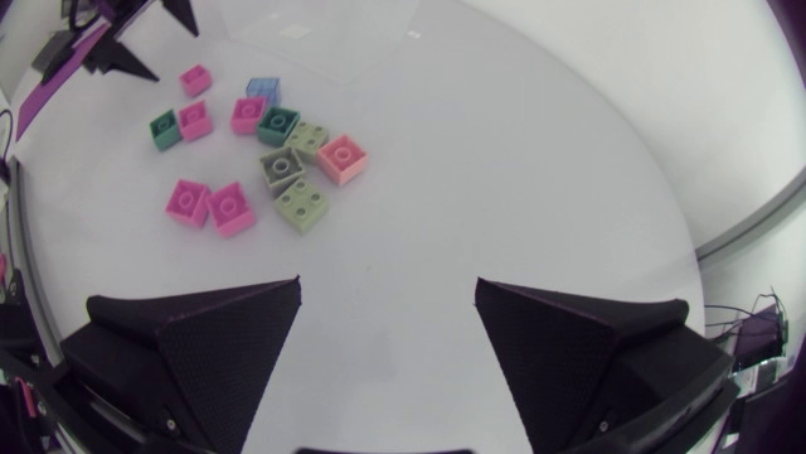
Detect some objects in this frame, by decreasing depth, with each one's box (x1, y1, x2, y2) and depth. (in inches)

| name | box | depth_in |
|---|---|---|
| pink toy block | [180, 64, 212, 97] | 9.6 |
| blue toy block | [246, 77, 281, 106] | 9.6 |
| pink toy block | [317, 135, 368, 185] | 9.5 |
| pink toy block | [230, 97, 267, 134] | 9.5 |
| light green toy block | [285, 121, 329, 164] | 9.4 |
| light green toy block | [259, 146, 306, 195] | 8.9 |
| pink toy block | [179, 101, 213, 141] | 8.8 |
| light green toy block | [275, 179, 329, 235] | 8.5 |
| light green toy block | [150, 110, 183, 151] | 8.4 |
| pink toy block | [165, 179, 210, 228] | 7.6 |
| pink toy block | [207, 182, 257, 237] | 7.6 |

